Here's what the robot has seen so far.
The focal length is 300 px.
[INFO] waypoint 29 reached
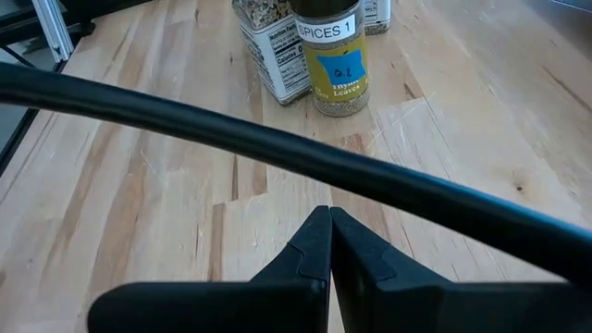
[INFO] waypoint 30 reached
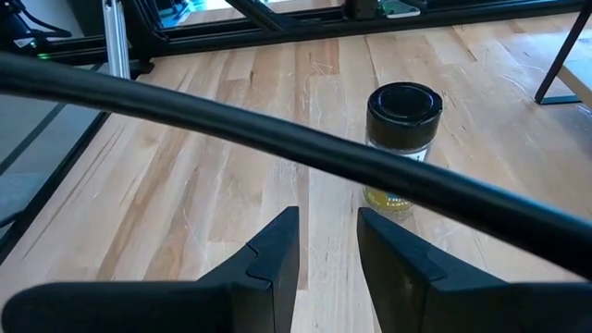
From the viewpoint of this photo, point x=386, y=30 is 461 mm away.
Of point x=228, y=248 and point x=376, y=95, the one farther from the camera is point x=228, y=248.
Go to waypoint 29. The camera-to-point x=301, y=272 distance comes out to 61 mm.
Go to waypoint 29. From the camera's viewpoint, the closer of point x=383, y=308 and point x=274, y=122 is point x=383, y=308.
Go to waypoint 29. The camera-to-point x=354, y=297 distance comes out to 72 mm.
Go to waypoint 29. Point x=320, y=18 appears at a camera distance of 170 mm.
